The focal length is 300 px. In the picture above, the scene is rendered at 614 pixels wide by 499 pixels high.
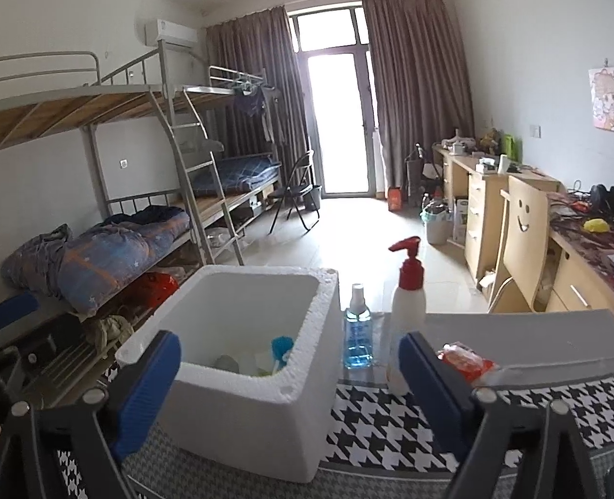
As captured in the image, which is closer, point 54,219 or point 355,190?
point 54,219

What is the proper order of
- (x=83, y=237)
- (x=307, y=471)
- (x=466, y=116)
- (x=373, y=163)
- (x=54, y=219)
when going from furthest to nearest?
(x=373, y=163)
(x=466, y=116)
(x=54, y=219)
(x=83, y=237)
(x=307, y=471)

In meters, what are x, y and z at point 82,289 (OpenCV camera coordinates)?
(-0.980, 0.174, 1.018)

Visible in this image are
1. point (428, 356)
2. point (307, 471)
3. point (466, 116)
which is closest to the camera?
point (428, 356)

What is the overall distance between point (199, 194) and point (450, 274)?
97.99 inches

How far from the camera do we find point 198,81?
3.355 m

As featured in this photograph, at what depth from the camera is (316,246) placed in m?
2.587

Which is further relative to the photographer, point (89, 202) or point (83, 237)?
point (89, 202)

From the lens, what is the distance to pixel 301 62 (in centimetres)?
328.0

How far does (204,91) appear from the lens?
2032mm

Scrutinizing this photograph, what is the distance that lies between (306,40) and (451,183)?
2.613 meters

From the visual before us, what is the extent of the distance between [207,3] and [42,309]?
13.346ft

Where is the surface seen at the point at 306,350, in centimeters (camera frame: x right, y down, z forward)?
(0.0, 7.4, 20.9)

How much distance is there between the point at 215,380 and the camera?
7.27 inches

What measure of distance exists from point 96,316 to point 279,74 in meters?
3.317

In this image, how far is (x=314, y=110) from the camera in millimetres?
3540

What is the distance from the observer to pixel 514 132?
1.874m

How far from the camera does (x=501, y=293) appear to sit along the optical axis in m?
1.204

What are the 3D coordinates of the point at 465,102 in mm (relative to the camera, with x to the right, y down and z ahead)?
(1910, -1742, 2861)

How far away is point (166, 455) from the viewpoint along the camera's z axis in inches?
10.22

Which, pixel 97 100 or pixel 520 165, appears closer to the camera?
pixel 97 100

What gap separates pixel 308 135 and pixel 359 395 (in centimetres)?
362.6

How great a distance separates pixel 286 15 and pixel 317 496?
420.1 centimetres
